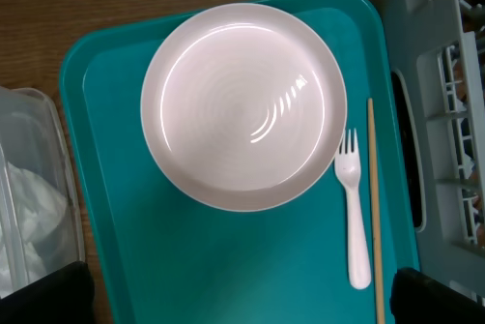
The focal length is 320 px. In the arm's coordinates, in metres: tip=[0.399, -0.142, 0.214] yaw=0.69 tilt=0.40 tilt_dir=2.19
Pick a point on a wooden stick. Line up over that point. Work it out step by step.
Wooden stick: pixel (379, 281)
Where the gripper would land: (236, 190)
Gap right in the image ≈ 0.144 m
Gap up in the image ≈ -0.093 m
Image right, in the arm's axes = (cos(yaw), sin(yaw)) = (cos(0.69), sin(0.69)) = (0.771, 0.637)
Image up, in the arm's axes = (-sin(yaw), cos(yaw)) = (-0.637, 0.771)
Move = gap right × image right + gap up × image up = 0.144 × (0.771, 0.637) + (-0.093) × (-0.637, 0.771) = (0.170, 0.020) m
Goal = tip + move = (0.399, -0.142) + (0.170, 0.020) = (0.569, -0.122) m
Distance to move = √(0.170² + 0.020²) = 0.171 m
Lined up already (within 0.02 m)? 0.171 ≥ 0.02, so no
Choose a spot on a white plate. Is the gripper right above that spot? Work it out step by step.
White plate: pixel (243, 91)
Where the gripper would land: (236, 190)
Gap right in the image ≈ 0.007 m
Gap up in the image ≈ 0.094 m
Image right, in the arm's axes = (cos(yaw), sin(yaw)) = (cos(0.69), sin(0.69)) = (0.771, 0.637)
Image up, in the arm's axes = (-sin(yaw), cos(yaw)) = (-0.637, 0.771)
Move = gap right × image right + gap up × image up = 0.007 × (0.771, 0.637) + 0.094 × (-0.637, 0.771) = (-0.054, 0.077) m
Goal = tip + move = (0.399, -0.142) + (-0.054, 0.077) = (0.345, -0.065) m
Distance to move = √((-0.054)² + 0.077²) = 0.094 m
Lined up (within 0.02 m)? 0.094 ≥ 0.02, so no
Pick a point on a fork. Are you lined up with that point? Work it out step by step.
Fork: pixel (346, 158)
Where the gripper would land: (236, 190)
Gap right in the image ≈ 0.106 m
Gap up in the image ≈ 0.032 m
Image right, in the arm's axes = (cos(yaw), sin(yaw)) = (cos(0.69), sin(0.69)) = (0.771, 0.637)
Image up, in the arm's axes = (-sin(yaw), cos(yaw)) = (-0.637, 0.771)
Move = gap right × image right + gap up × image up = 0.106 × (0.771, 0.637) + 0.032 × (-0.637, 0.771) = (0.061, 0.092) m
Goal = tip + move = (0.399, -0.142) + (0.061, 0.092) = (0.460, -0.050) m
Distance to move = √(0.061² + 0.092²) = 0.110 m
Lined up (within 0.02 m)? 0.110 ≥ 0.02, so no
